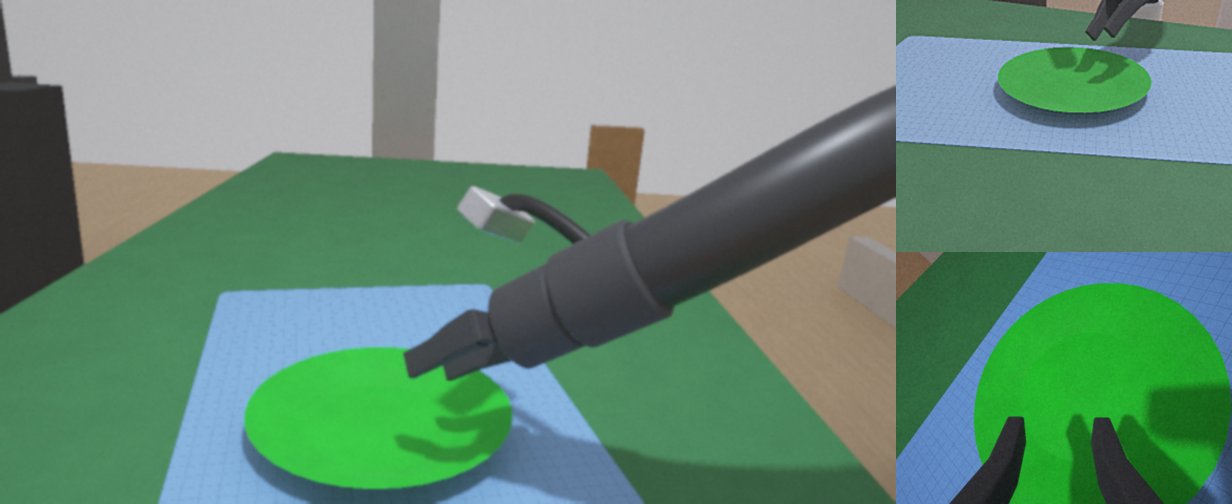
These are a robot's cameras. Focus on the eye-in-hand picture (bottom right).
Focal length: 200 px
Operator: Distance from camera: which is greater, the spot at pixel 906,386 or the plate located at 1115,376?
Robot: the spot at pixel 906,386
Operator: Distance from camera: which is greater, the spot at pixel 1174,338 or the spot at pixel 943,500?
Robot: the spot at pixel 943,500
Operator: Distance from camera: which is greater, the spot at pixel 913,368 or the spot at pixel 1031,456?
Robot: the spot at pixel 913,368
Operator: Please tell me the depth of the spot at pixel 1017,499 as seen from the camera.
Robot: 6.7 inches
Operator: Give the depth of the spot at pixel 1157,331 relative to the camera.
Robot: 7.2 inches
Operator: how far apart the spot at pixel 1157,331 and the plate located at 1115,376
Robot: 2.2 inches
